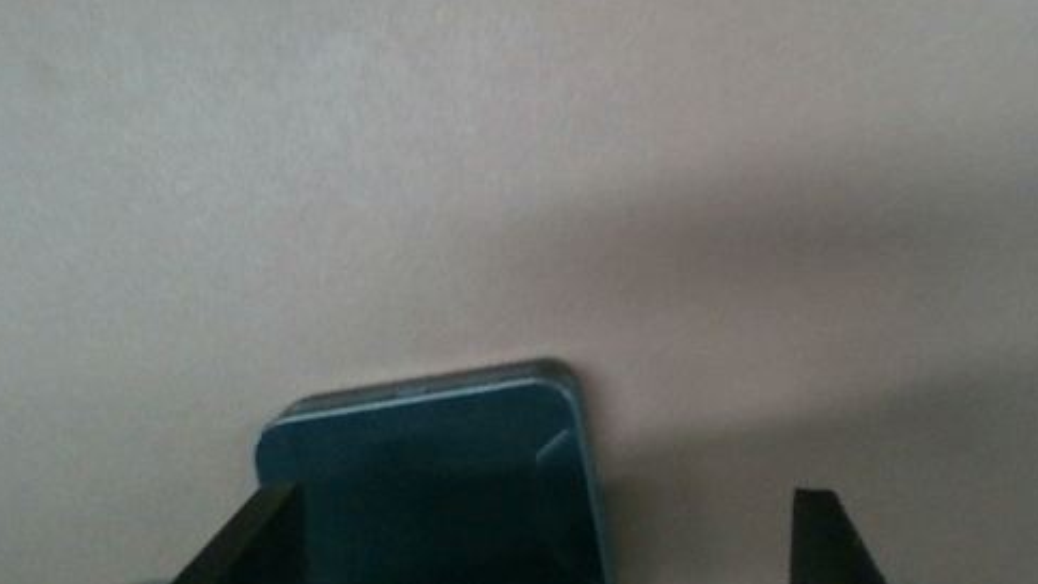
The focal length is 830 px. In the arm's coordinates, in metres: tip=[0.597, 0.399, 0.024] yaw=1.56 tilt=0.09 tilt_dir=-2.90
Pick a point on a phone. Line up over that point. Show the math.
Phone: pixel (457, 537)
Where the gripper would land: (561, 480)
Error right in the image ~ -0.024 m
Error up in the image ~ -0.013 m
Image right, in the arm's axes = (cos(yaw), sin(yaw)) = (cos(1.56), sin(1.56)) = (0.011, 1.000)
Image up, in the arm's axes = (-sin(yaw), cos(yaw)) = (-1.000, 0.011)
Move = error right * image right + error up * image up = -0.024 * (0.011, 1.000) + (-0.013) * (-1.000, 0.011) = (0.013, -0.024) m
Target = tip + move = (0.597, 0.399) + (0.013, -0.024) = (0.610, 0.375) m
Length of the move = sqrt(0.013**2 + (-0.024)**2) = 0.027 m
Already lined up (within 0.02 m)? 0.027 >= 0.02, so no
